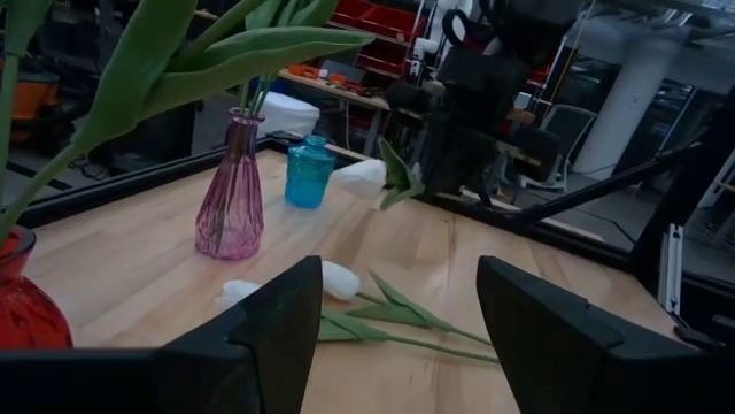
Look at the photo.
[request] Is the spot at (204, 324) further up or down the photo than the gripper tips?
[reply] Down.
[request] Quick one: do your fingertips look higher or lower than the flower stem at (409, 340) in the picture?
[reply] Higher.
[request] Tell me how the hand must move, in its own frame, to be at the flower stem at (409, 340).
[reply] 2.4 cm to the right; 16.8 cm down; 17.6 cm forward.
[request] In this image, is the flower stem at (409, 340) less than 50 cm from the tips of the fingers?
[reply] Yes.
